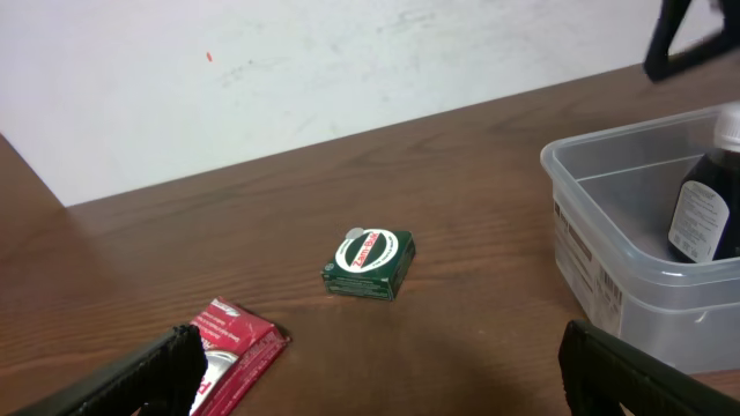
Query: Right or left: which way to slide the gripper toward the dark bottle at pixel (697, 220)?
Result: right
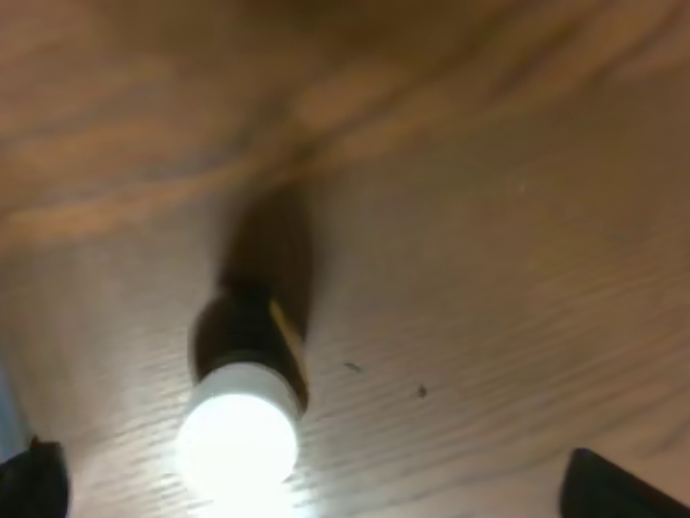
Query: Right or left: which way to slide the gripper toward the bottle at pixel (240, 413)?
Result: left
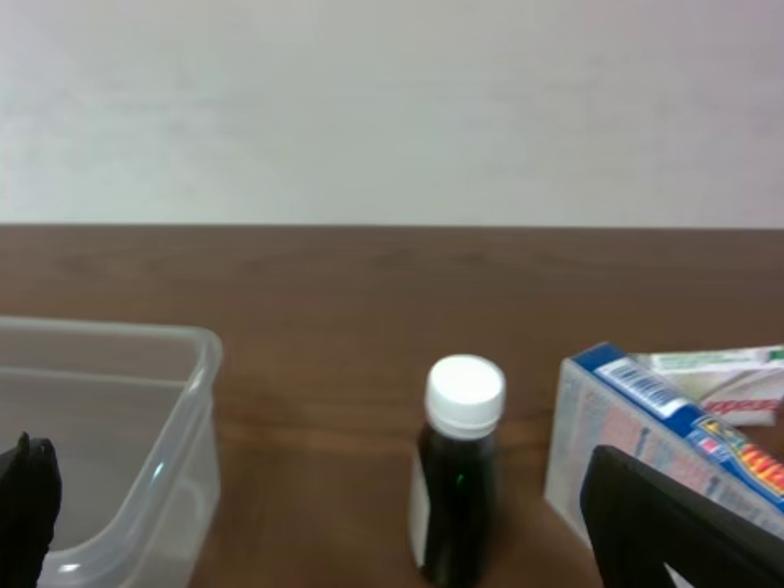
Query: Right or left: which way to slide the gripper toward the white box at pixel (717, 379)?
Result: right
